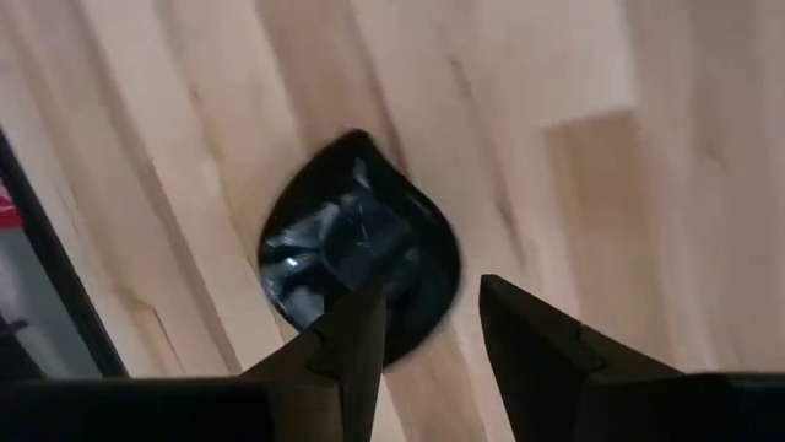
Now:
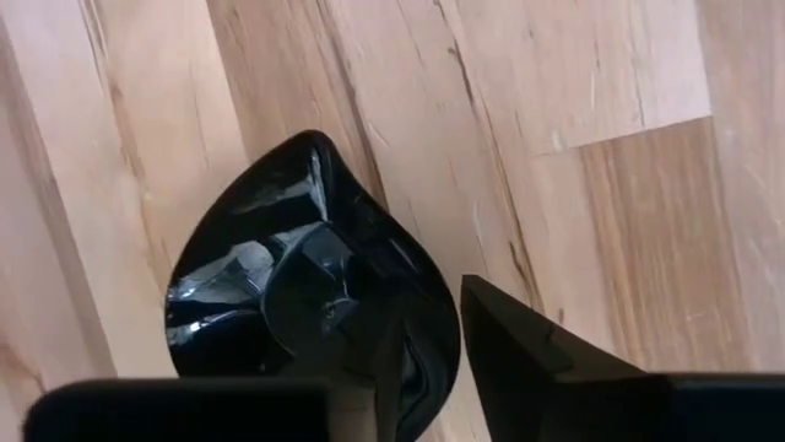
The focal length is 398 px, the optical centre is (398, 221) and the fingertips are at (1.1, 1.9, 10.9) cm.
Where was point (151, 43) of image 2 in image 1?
[220, 56]
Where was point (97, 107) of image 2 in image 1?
[182, 108]
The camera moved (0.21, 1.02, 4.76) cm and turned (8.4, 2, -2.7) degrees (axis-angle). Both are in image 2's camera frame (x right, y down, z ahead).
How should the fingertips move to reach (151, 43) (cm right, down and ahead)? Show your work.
Match in image 1: (220, 56)
Lens distortion: small
Without the rotation = (220, 56) rotated by (-8.4, -2, 2.7) degrees = (219, 111)
Parallax in x = 219 - 151 = 68 px
Pixels from centre = 219 - 398 = -179 px
Depth = (focal length * move right - pixels from centre * move ahead) / parallax = (398 * 0.21 - (-179) * 4.76) / 68 = (83.58 - (-852.04)) / 68 = 935.62 / 68 = 13.8 cm
Right of the camera = (x - centre x) * depth / focal length = (151 - 398) * 13.8 / 398 = -8.6 cm
Down from the camera = (y - centre y) * depth / focal length = (43 - 221) * 13.8 / 398 = -6.2 cm
From the fingertips = (right, down, depth) - fingertips = (-8.6, -6.2, 13.8) - (1.1, 1.9, 10.9) = (-9.7, -8.1, 2.9) cm
Would closing now pinch that exact spot? no
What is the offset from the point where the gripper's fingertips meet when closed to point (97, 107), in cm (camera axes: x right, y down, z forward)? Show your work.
Match in image 1: (182, 108)
Lens distortion: small
Without the rotation = (182, 108) rotated by (-8.4, -2, 2.7) degrees = (175, 157)
Parallax in x = 175 - 97 = 78 px
Pixels from centre = 175 - 398 = -223 px
Depth = (focal length * move right - pixels from centre * move ahead) / parallax = (398 * 0.21 - (-223) * 4.76) / 78 = (83.58 - (-1061.48)) / 78 = 1145.06 / 78 = 14.7 cm
Right of the camera ≈ -11.3 cm
Down from the camera ≈ -4.2 cm
From the fingertips = (right, down, depth) - fingertips = (-11.3, -4.2, 14.7) - (1.1, 1.9, 10.9) = (-12.4, -6.1, 3.8) cm
Would closing now pinch that exact spot? no
